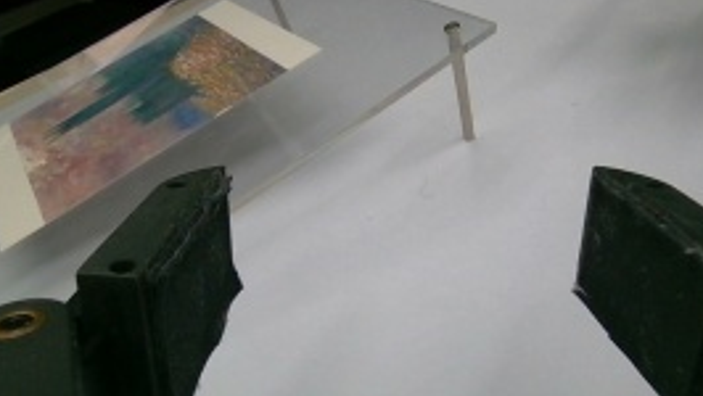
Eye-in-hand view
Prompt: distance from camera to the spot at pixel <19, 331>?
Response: 0.069 metres, roughly.

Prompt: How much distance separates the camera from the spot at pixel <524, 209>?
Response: Depth: 0.268 metres.

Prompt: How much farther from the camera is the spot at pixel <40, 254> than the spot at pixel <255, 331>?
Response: by 0.060 metres

